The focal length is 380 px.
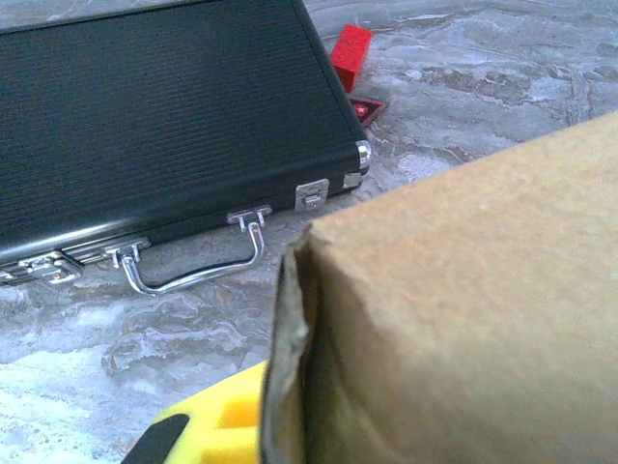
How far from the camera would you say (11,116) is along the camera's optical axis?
0.898ft

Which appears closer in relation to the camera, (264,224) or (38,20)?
(264,224)

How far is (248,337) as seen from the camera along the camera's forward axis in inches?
11.35

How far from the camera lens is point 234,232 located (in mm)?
319

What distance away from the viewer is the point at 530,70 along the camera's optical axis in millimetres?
416

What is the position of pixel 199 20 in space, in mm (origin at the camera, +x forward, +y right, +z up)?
(322, -98, 182)

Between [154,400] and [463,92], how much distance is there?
40.2 centimetres

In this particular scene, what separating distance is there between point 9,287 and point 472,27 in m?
0.527

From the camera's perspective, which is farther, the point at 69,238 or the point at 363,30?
the point at 363,30

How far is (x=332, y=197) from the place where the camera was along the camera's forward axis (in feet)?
1.107

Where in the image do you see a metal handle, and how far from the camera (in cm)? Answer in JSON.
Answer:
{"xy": [195, 275], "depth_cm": 29.3}

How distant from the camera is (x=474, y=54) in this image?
420 millimetres

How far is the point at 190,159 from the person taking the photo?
0.271m

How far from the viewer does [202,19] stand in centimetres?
32.3

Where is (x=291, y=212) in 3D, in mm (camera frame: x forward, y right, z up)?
(330, -20, 18)

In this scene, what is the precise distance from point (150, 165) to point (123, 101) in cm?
6.3

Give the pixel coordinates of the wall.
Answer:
(463, 290)

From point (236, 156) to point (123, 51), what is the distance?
137 mm
